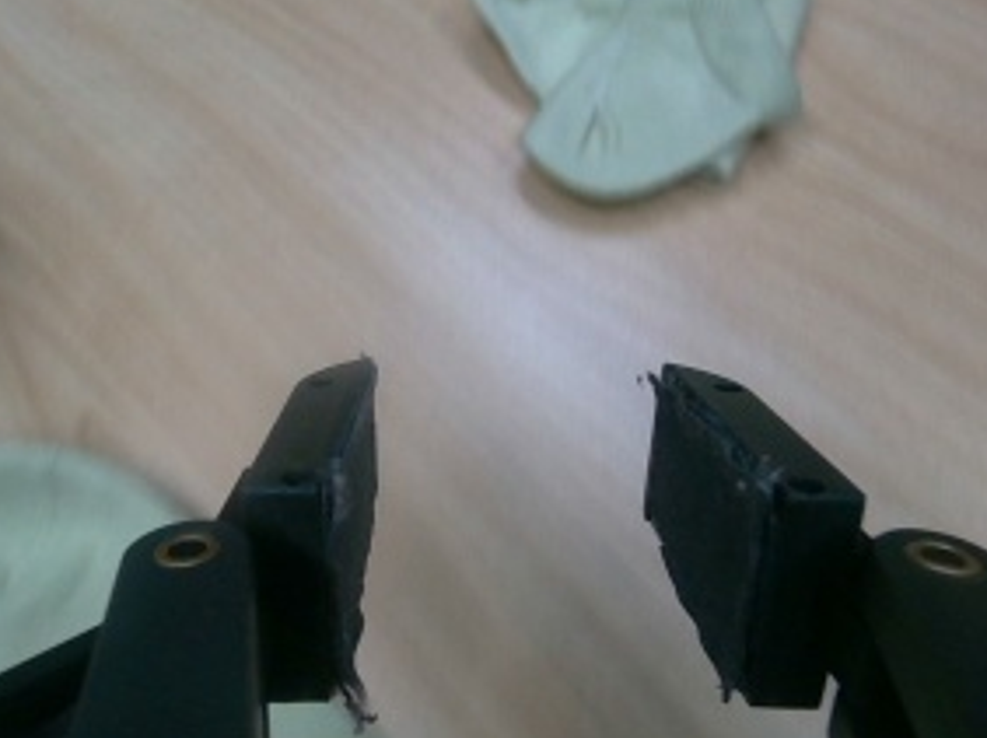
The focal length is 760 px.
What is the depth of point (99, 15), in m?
0.252
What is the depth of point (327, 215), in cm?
20.7
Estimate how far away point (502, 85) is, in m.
0.222
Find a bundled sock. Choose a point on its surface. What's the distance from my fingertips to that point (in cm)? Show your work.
Where the fingertips would meet: at (500, 435), depth ≈ 11.2 cm
Bundled sock: at (652, 78), depth ≈ 19.9 cm
Ahead = object depth - fingertip depth = 19.9 - 11.2 = 8.7 cm
Right of the fingertips ≈ 4.7 cm
Down from the fingertips ≈ -8.8 cm
Straight-line distance = √(ahead² + right² + down²) = √(8.7² + 4.7² + (-8.8)²) = 13.2 cm
